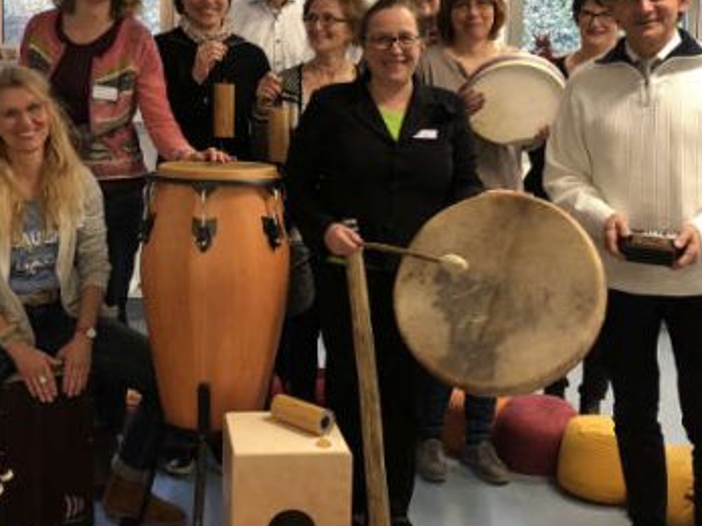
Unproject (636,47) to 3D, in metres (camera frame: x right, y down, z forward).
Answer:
(0.62, -0.47, 2.39)

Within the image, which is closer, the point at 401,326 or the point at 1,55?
the point at 401,326

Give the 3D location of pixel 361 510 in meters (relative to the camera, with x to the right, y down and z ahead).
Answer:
(0.02, 0.63, 2.85)

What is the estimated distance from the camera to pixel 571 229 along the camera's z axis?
7.32 feet

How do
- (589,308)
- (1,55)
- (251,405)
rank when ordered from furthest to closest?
(1,55) > (251,405) > (589,308)

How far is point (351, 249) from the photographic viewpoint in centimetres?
239

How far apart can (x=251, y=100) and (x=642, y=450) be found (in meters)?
1.34

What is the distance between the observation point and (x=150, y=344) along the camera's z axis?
8.78 feet

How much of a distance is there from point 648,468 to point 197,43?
1.61 metres

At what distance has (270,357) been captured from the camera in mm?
2642

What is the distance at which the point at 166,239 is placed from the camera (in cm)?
254

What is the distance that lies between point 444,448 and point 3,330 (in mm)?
1478

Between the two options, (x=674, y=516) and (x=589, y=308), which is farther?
(x=674, y=516)

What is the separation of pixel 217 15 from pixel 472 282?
1187mm

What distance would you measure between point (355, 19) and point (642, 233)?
100 centimetres

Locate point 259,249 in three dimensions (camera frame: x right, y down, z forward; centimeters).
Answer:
(-21, -3, 253)

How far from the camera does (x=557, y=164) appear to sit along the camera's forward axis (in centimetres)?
253

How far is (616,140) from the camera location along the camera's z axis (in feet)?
7.84

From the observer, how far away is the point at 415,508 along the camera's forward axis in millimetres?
3083

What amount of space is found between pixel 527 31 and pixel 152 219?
308 centimetres

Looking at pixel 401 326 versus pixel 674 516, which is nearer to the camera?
pixel 401 326

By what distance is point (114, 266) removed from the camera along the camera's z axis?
3087mm

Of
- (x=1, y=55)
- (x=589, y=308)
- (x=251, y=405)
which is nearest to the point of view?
(x=589, y=308)
